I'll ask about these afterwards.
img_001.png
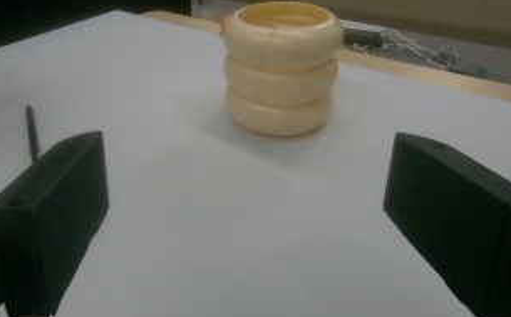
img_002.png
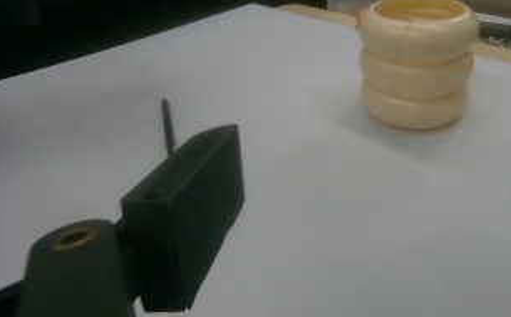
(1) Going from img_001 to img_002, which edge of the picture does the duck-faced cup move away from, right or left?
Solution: Left
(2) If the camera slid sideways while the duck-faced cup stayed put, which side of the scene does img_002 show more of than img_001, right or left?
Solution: Left
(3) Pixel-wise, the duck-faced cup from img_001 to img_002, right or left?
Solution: Right
